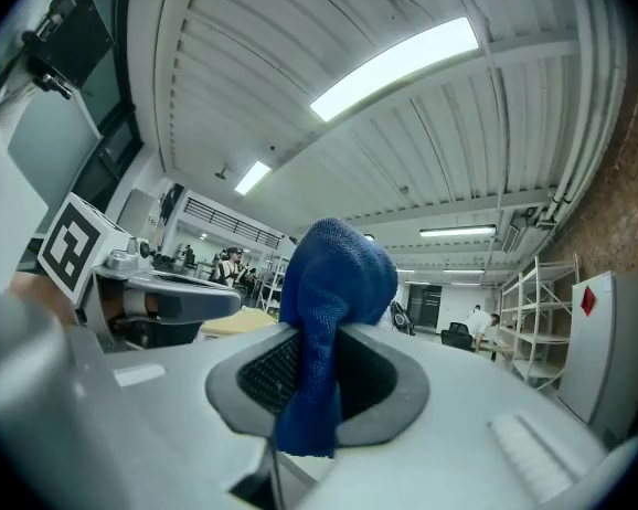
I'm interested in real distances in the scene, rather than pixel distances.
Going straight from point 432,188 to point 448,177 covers 29.1 cm.
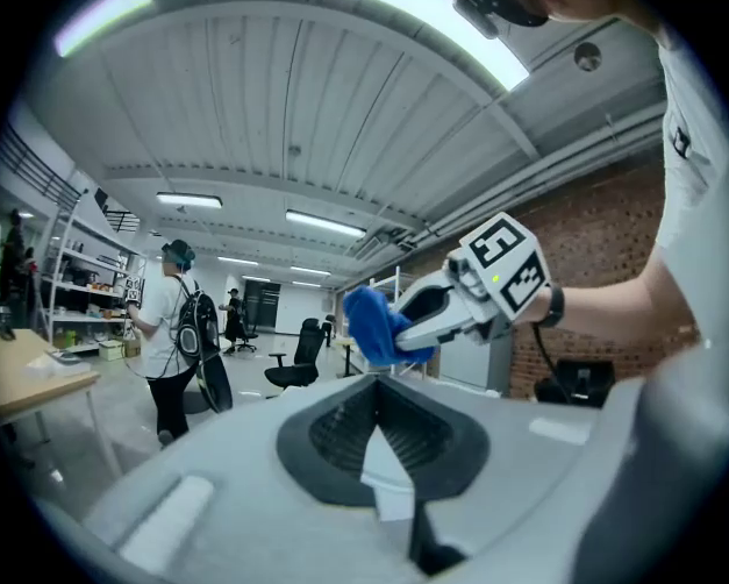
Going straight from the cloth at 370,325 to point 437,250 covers 275.3 cm.
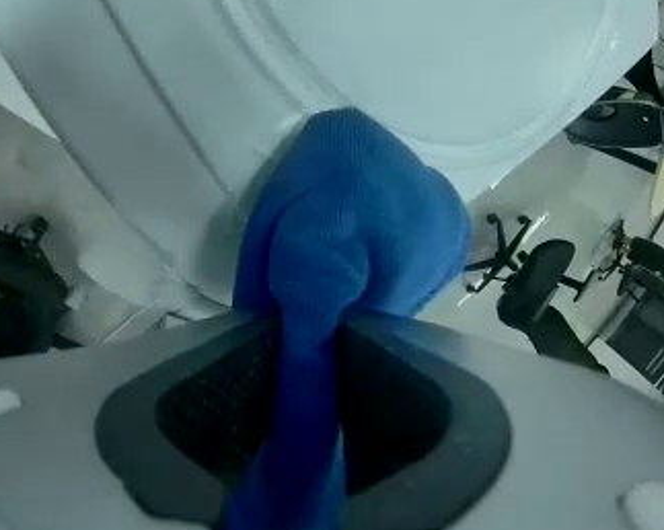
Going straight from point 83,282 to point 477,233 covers 213.3 cm.
